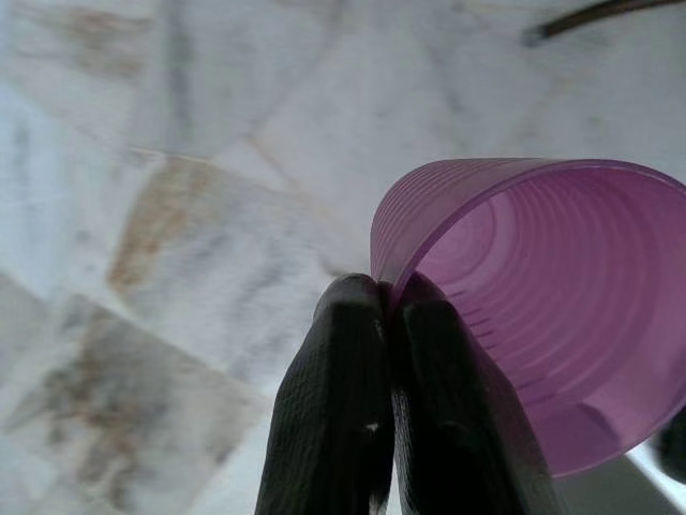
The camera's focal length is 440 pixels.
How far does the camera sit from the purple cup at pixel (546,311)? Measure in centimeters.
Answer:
14.6 cm
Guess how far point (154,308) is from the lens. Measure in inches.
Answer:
32.2 in
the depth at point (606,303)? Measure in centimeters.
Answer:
12.9 cm
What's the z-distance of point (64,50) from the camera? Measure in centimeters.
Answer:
88.3 cm
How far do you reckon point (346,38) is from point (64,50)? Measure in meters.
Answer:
0.587 m
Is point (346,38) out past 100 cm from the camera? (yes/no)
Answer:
No
